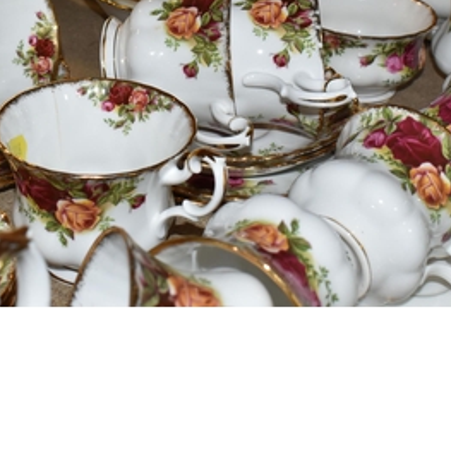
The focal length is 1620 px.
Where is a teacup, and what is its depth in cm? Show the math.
Location: (98, 163)
Opposite edges: (9, 162), (225, 167)
Span in the image = sqrt((225 - 9)^2 + (167 - 162)^2) = 216 px
True span: about 12.2 cm
Depth = focal length * true span / span in the image = 1620 * 12.2 / 216 = 91.5 cm
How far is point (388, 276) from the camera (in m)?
0.861
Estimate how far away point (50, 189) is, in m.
0.873
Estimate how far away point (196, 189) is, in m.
0.946
